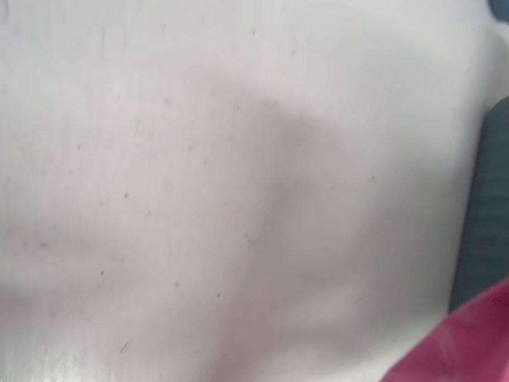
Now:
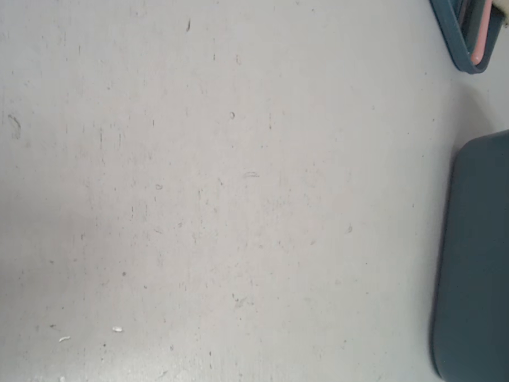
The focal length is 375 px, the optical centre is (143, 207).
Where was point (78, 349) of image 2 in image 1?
[69, 270]
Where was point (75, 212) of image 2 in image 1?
[70, 115]
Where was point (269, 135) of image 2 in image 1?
[291, 61]
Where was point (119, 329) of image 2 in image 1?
[116, 253]
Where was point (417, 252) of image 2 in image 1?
[441, 211]
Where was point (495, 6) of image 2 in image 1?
out of view
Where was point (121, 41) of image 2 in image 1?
out of view
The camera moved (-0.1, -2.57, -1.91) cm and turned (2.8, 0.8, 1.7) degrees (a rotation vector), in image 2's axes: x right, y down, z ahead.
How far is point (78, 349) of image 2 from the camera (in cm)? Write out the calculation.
In image 1: (69, 270)
Lens distortion: small, but non-square pixels can throw off triangulation
Estimated depth ≈ 15.3 cm
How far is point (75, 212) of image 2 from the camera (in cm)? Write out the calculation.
In image 1: (70, 115)
Lens distortion: small, but non-square pixels can throw off triangulation
Estimated depth ≈ 15.5 cm
